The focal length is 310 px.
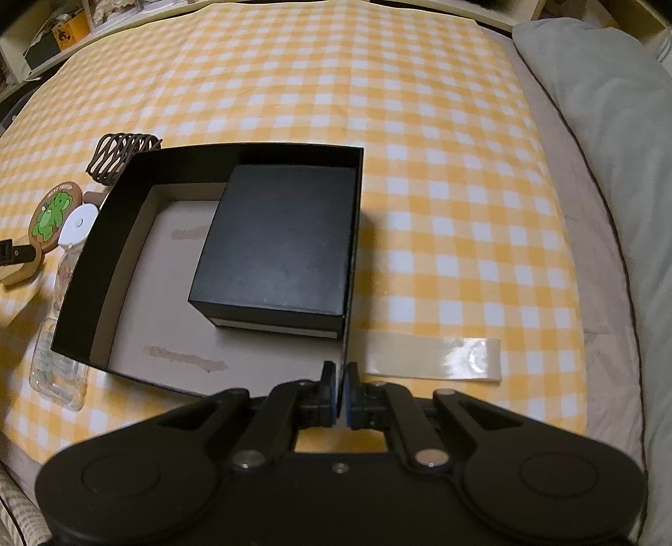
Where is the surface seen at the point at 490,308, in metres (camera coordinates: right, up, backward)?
(0.121, -0.015, -0.235)

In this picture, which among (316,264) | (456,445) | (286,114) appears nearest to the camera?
(456,445)

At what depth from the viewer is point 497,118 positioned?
31.3 centimetres

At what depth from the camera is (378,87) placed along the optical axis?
1.036 ft

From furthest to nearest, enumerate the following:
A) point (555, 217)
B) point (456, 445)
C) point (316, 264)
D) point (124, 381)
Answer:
point (555, 217), point (124, 381), point (316, 264), point (456, 445)

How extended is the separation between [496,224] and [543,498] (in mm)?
269

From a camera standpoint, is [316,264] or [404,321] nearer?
[316,264]

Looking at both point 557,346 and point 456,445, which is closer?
point 456,445

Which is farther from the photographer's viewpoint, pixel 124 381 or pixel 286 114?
pixel 286 114

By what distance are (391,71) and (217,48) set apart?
0.271m

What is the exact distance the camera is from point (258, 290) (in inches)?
6.54

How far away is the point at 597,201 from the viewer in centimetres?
29.1

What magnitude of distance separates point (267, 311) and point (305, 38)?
42.7cm

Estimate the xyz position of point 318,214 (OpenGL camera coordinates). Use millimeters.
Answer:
(-14, 46, -183)

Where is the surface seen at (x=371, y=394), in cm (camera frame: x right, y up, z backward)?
(1.0, -3.5, -9.9)

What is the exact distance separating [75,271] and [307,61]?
0.367 meters

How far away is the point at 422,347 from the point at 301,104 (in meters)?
0.284

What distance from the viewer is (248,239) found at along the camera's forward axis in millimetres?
178

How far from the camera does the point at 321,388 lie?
103 mm

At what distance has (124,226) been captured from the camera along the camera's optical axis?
0.219 meters

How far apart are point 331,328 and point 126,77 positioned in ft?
1.741

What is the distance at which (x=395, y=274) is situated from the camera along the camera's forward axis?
24.2 centimetres

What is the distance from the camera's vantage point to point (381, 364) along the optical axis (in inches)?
8.49
